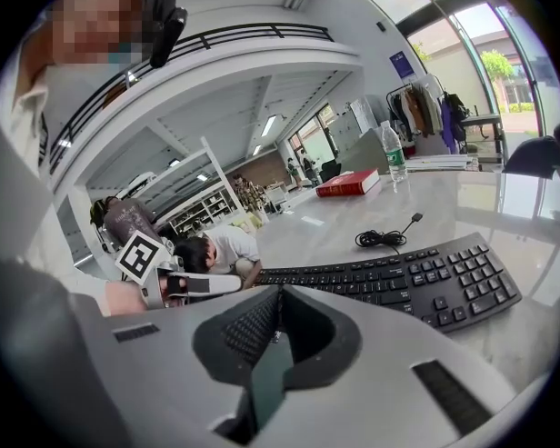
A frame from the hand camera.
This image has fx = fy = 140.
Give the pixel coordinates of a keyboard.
column 396, row 281

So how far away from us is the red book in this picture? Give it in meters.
Somewhere near 0.5 metres.

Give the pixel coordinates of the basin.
I don't see any basin in this image.

